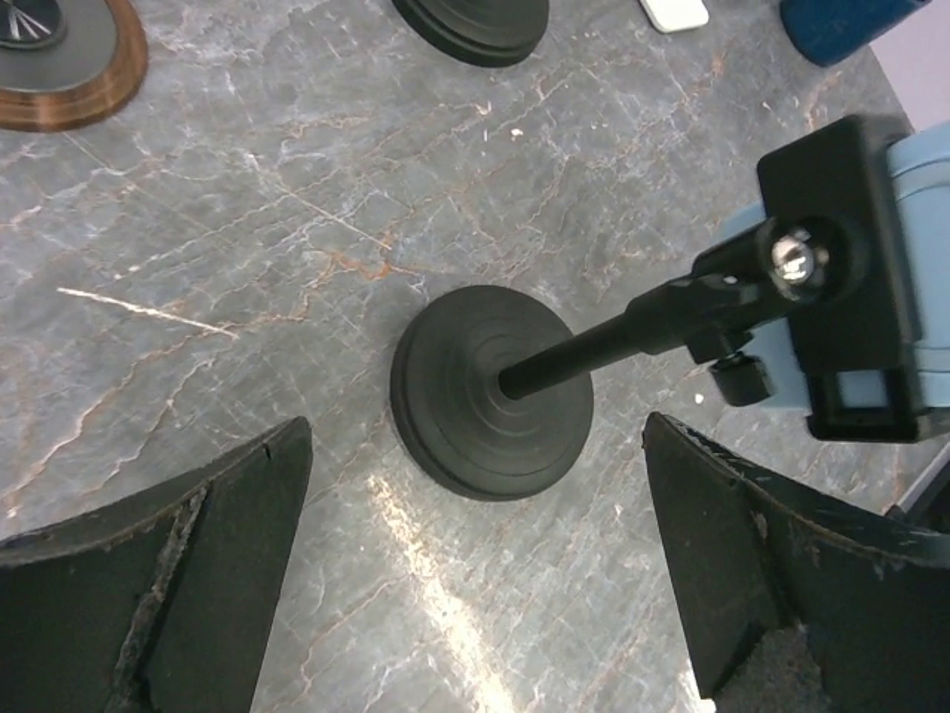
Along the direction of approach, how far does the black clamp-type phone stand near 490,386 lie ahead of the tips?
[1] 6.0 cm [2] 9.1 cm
[2]

